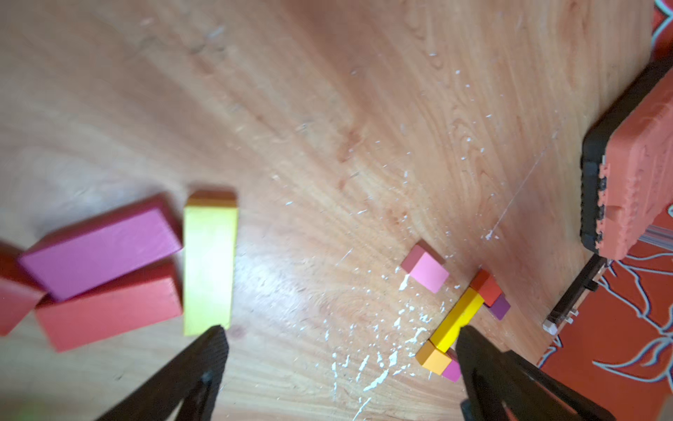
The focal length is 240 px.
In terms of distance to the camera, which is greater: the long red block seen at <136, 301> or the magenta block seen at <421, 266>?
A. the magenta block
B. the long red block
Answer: A
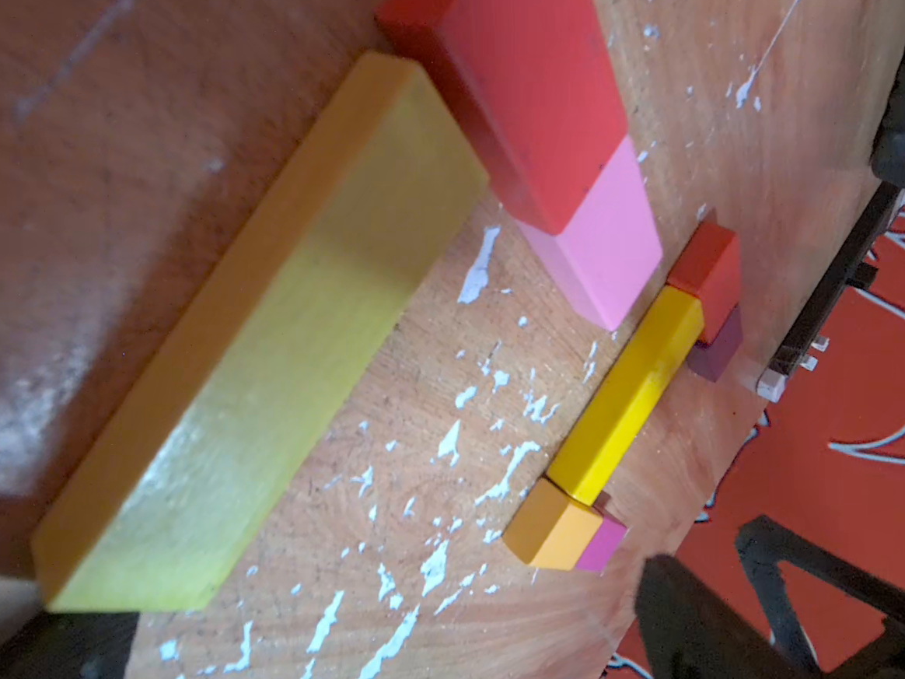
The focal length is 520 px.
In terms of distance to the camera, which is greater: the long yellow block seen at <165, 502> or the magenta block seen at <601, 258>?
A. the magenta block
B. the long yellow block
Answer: A
